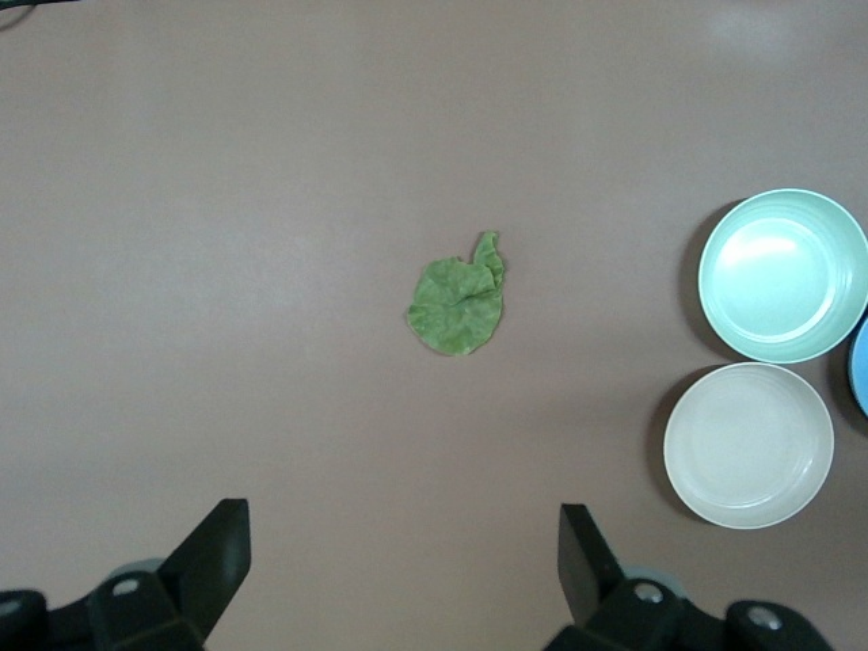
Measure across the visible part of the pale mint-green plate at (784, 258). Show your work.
Actual span ≈ 19.8 cm
Edges: (783, 189), (783, 362)
Apparent span = 362 − 189 = 173 px
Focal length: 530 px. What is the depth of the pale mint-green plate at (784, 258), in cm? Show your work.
Depth = focal length × actual span / apparent span = 530 × 19.8 / 173 = 60.7 cm
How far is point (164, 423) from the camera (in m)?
0.627
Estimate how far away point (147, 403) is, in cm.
62.5
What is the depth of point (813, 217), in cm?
60.1
